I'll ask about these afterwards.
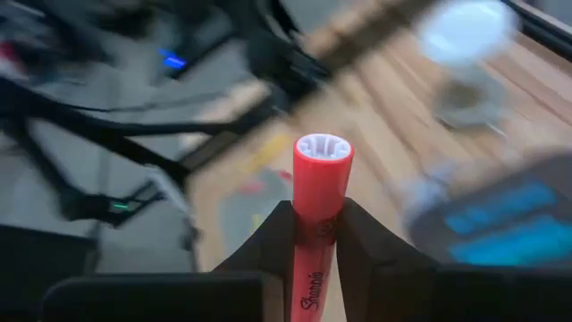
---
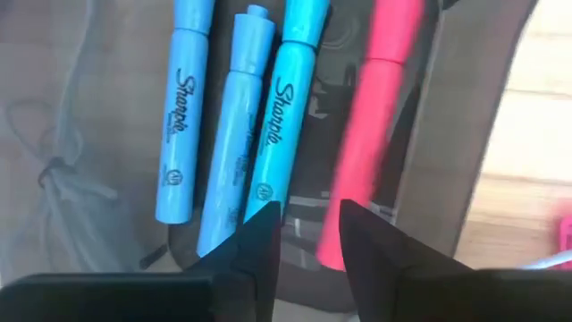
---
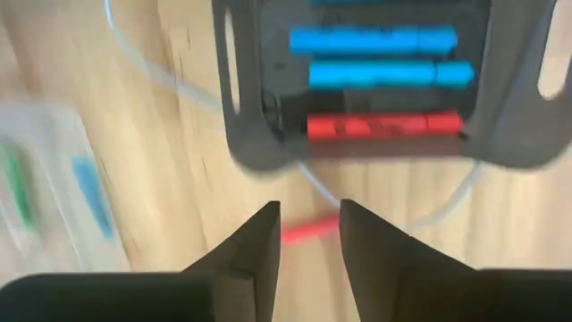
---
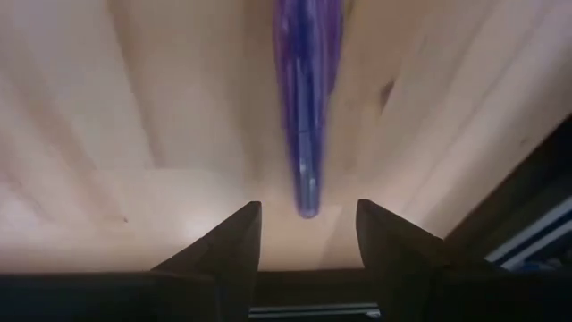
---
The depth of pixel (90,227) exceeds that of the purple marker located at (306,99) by 50 millimeters.
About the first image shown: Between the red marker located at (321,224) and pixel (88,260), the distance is 2749 millimeters.
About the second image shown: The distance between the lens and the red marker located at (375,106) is 115 millimeters.
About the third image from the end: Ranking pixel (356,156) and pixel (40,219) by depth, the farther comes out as pixel (40,219).
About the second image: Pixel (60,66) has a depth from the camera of 171 millimeters.
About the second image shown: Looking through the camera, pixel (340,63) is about 136 millimeters away.
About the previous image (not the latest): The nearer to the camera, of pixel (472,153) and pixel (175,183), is pixel (472,153).
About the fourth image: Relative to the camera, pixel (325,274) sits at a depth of 185 millimeters.
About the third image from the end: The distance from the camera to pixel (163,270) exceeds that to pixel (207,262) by 111 millimeters.
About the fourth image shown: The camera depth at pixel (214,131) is 97 millimeters.
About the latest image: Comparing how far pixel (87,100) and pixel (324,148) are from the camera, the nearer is pixel (87,100).
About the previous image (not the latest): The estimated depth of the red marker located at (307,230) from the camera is 274 millimeters.
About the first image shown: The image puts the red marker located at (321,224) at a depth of 95 millimeters.
